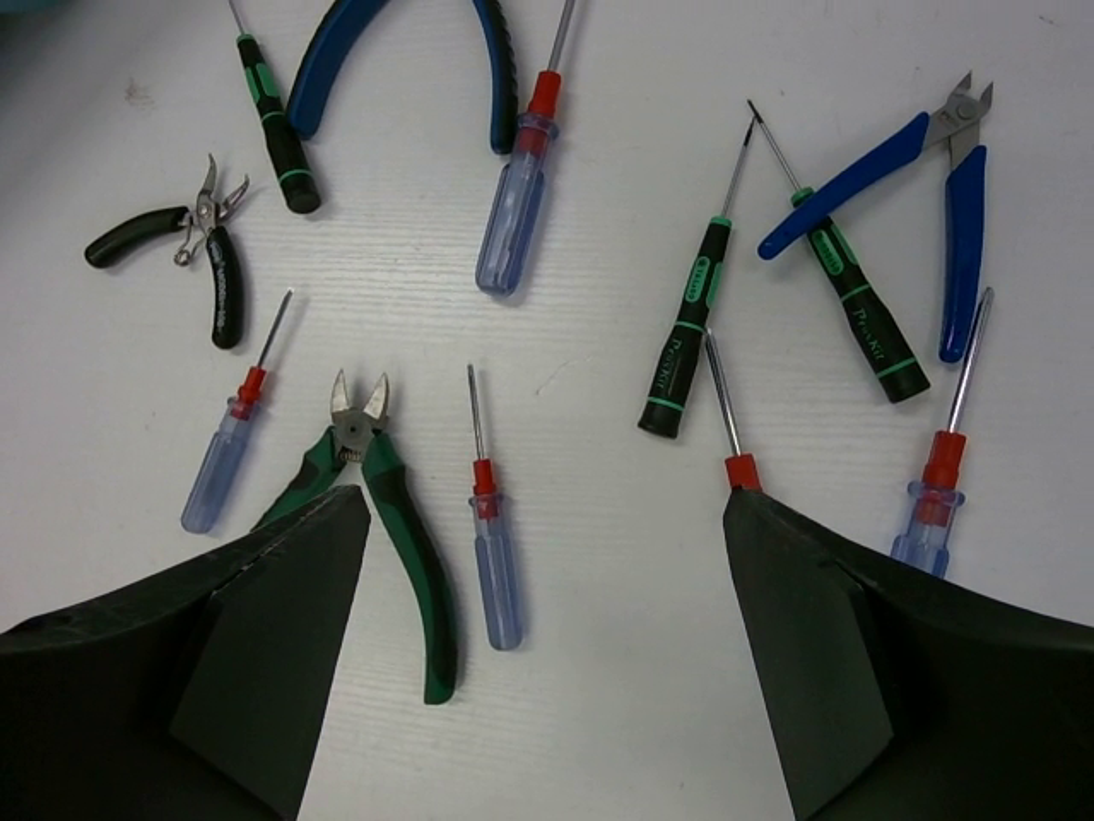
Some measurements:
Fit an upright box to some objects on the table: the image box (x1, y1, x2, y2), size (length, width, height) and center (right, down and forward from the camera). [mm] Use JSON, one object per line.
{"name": "blue pliers", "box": [759, 72, 993, 363], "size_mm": [108, 88, 18], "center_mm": [152, -87, 273]}

